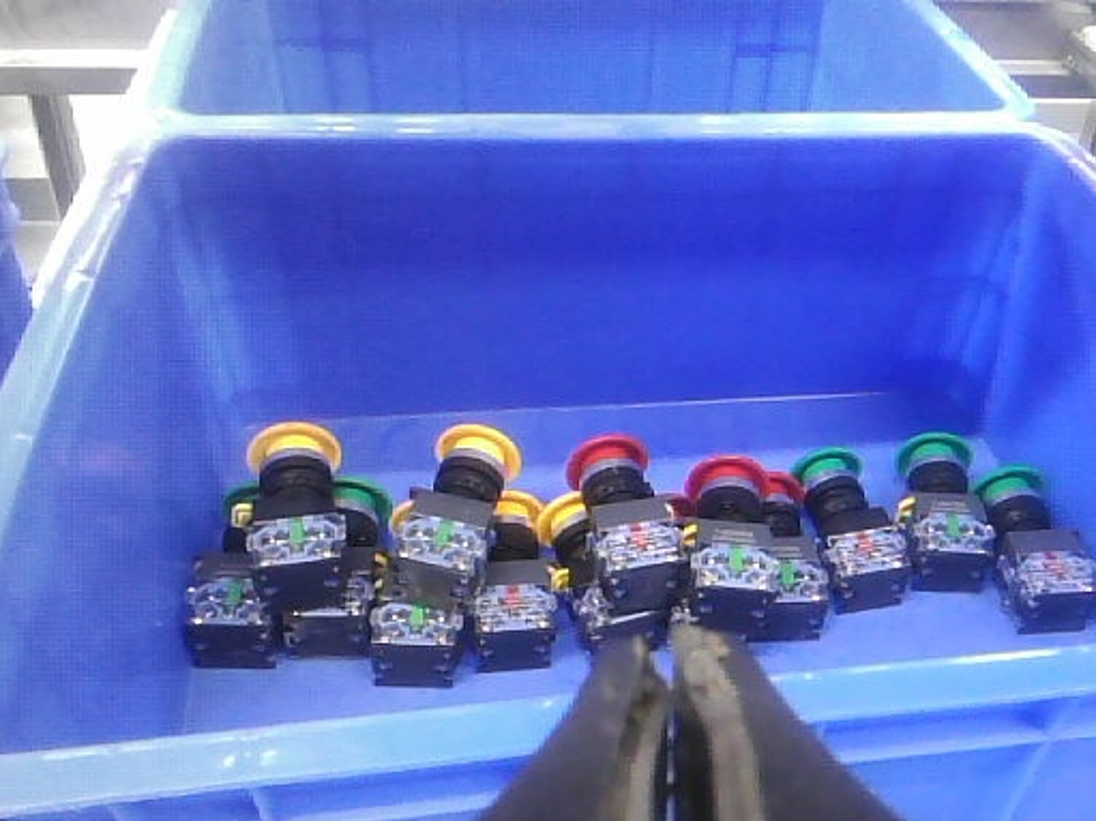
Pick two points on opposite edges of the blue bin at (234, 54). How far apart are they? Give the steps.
Real size ~ 42.8 cm
Opposite edges: (162, 56), (989, 58)
Size in the image = sqrt((989 - 162)**2 + (58 - 56)**2) = 827 px
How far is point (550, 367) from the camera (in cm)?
55.7
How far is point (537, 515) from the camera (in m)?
0.485
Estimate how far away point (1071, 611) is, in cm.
47.8
